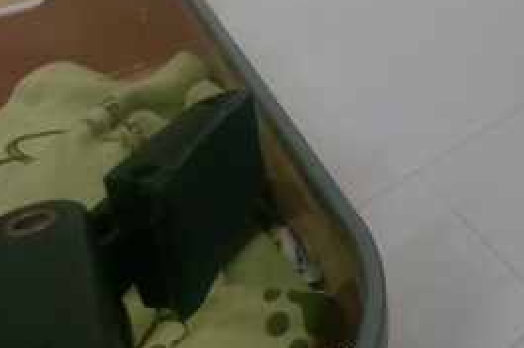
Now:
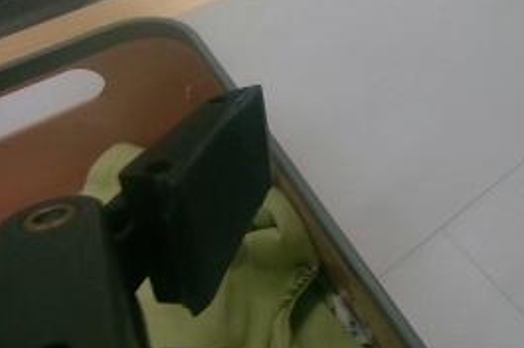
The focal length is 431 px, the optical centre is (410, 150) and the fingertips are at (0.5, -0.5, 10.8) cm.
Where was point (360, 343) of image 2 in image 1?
[306, 281]
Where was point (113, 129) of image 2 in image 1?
[53, 44]
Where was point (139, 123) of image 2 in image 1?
[84, 41]
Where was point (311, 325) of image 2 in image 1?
[247, 257]
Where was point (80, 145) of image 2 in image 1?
[9, 57]
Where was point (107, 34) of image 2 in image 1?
out of view
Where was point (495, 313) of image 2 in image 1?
[475, 262]
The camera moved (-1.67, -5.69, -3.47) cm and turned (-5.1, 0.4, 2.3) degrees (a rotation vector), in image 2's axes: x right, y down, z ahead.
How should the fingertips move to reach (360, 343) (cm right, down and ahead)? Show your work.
In image 1: (306, 281)
Lens distortion: small
With the camera's turn undone = (306, 281) rotated by (5.1, -0.4, -2.3) degrees = (310, 244)
Parallax in y = 244 − 343 = -99 px
Pixels from centre = 244 − 150 = 94 px
Depth = (focal length × move down − pixels from centre × move ahead) ÷ parallax = (431 × (-5.69) − 94 × (-3.47)) ÷ (-99) = (-2452.39 − (-326.18)) ÷ (-99) = -2126.21 ÷ (-99) = 21.5 cm
Right of the camera = (x − centre x) × depth ÷ focal length = (360 − 410) × 21.5 ÷ 431 = -2.5 cm
Down from the camera = (y − centre y) × depth ÷ focal length = (343 − 150) × 21.5 ÷ 431 = 9.6 cm
From the fingertips = (right, down, depth) − fingertips = (-2.5, 9.6, 21.5) − (0.5, -0.5, 10.8) = (-3.0, 10.1, 10.7) cm
Is that point where the fingertips would close? no
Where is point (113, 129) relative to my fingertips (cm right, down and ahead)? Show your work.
In image 1: (53, 44)
Lens distortion: small
With the camera's turn undone = (53, 44) rotated by (5.1, -0.4, -2.3) degrees = (34, 17)
Parallax in y = 17 − 129 = -112 px
Pixels from centre = 17 − 150 = -133 px
Depth = (focal length × move down − pixels from centre × move ahead) ÷ parallax = (431 × (-5.69) − (-133) × (-3.47)) ÷ (-112) = (-2452.39 − 461.51) ÷ (-112) = -2913.9 ÷ (-112) = 26.0 cm
Right of the camera ≈ -18.1 cm
Down from the camera ≈ -1.3 cm
From the fingertips = (right, down, depth) − fingertips = (-18.1, -1.3, 26.0) − (0.5, -0.5, 10.8) = (-18.6, -0.8, 15.2) cm
Is that point where the fingertips would close? no
